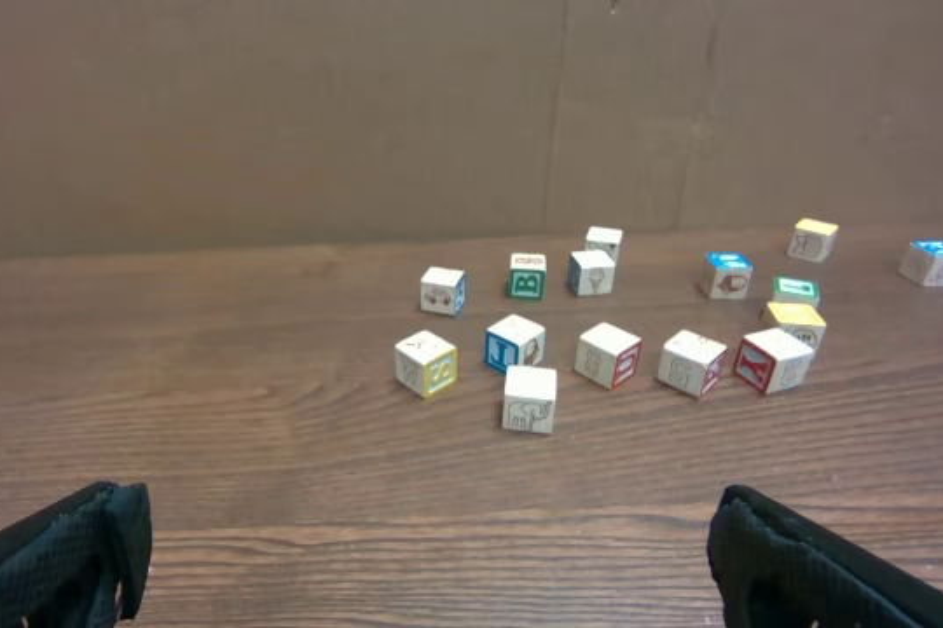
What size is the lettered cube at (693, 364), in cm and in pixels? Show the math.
True span ≈ 3.8 cm
Endpoints: (662, 352), (719, 374)
Apparent span = sqrt((719 - 662)^2 + (374 - 352)^2) = 61 px
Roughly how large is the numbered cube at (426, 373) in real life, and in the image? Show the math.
True span ≈ 4.4 cm
Endpoints: (426, 332), (426, 396)
Apparent span = 396 - 332 = 64 px
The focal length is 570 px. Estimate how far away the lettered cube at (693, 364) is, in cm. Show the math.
Distance = focal length * true span / apparent span = 570 * 3.8 / 61 = 35.5 cm
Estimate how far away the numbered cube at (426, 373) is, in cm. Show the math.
Distance = focal length * true span / apparent span = 570 * 4.4 / 64 = 39.2 cm
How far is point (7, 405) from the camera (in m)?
0.39
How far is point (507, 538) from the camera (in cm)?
28.6
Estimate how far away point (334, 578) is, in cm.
26.9
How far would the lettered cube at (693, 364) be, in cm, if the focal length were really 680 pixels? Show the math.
Distance = focal length * true span / apparent span = 680 * 3.8 / 61 = 42.4 cm
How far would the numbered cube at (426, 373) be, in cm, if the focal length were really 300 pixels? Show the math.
Distance = focal length * true span / apparent span = 300 * 4.4 / 64 = 20.6 cm
